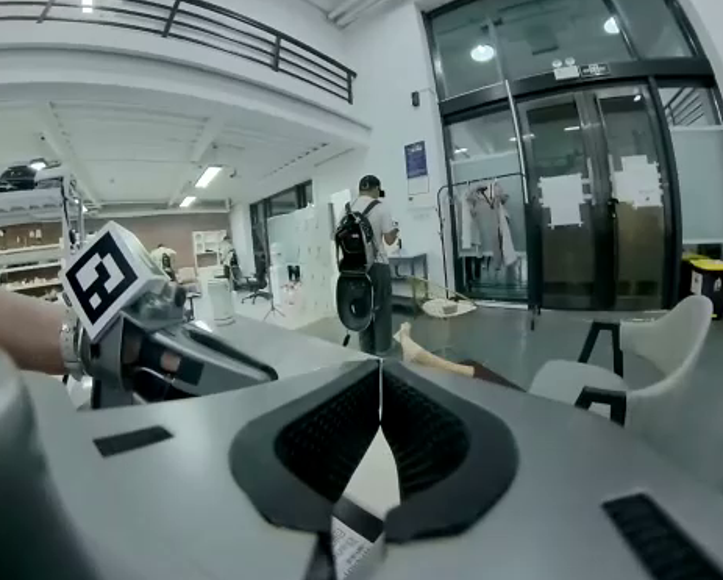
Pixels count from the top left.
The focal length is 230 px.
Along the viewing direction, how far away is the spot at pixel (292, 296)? approximately 432.7 cm
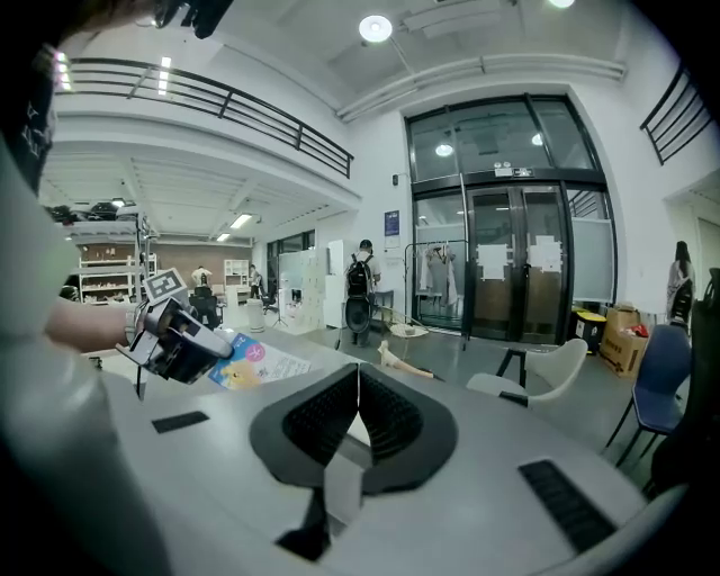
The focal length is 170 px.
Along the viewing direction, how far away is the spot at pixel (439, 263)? approximately 257.5 cm
